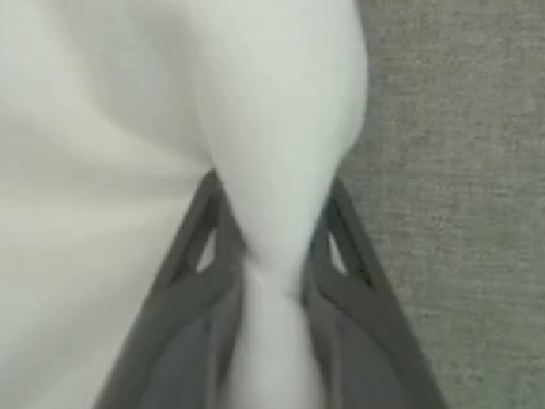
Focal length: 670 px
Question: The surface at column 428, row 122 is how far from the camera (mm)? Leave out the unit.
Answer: 123

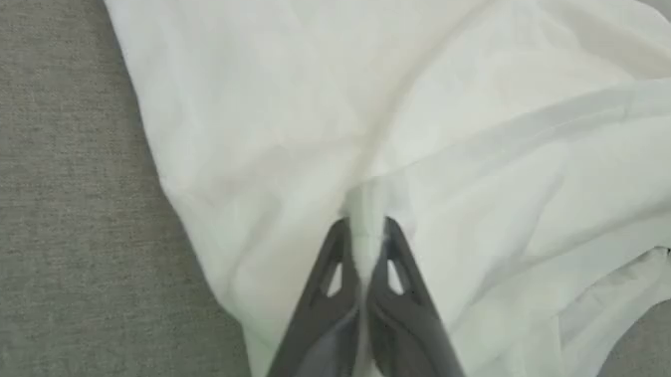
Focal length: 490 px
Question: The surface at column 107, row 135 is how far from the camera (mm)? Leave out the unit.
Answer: 178

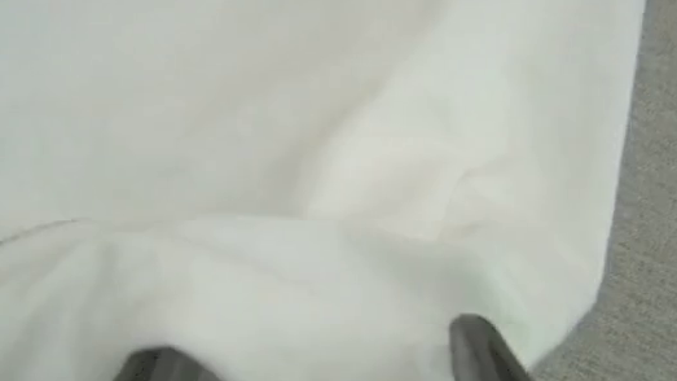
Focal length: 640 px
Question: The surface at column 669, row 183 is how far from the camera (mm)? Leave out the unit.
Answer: 182

